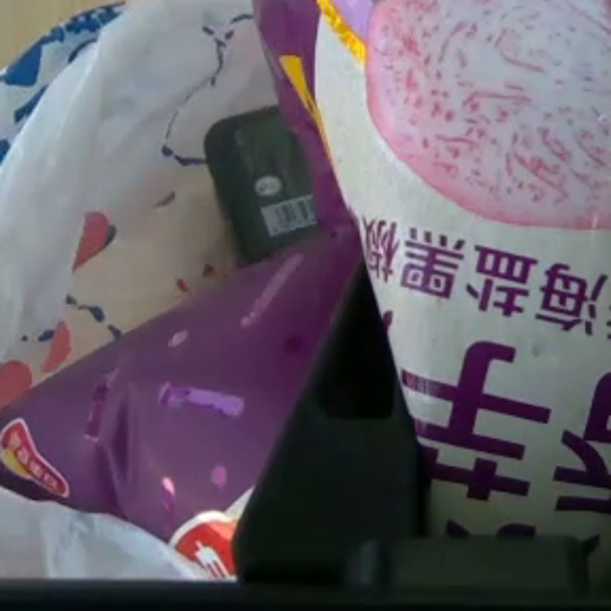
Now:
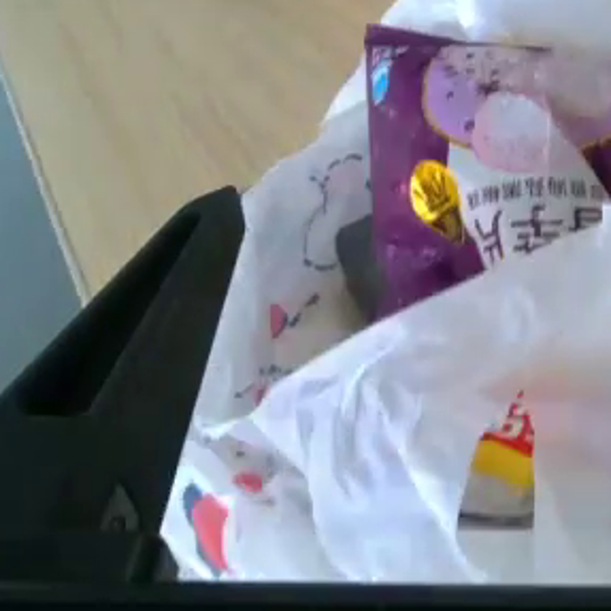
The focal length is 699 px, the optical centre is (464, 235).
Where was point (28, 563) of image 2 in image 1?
on the gripper
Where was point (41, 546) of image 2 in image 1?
on the gripper
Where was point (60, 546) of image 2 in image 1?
on the gripper
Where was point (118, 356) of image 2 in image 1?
on the gripper
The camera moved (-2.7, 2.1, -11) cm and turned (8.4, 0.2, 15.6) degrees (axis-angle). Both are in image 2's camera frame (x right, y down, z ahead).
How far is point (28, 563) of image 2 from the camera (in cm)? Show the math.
Same point in image 1: it moves with the camera, so can't triangulate
Depth: about 5.8 cm
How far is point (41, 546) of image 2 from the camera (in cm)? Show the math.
Same point in image 1: it moves with the camera, so can't triangulate
Depth: about 6.0 cm
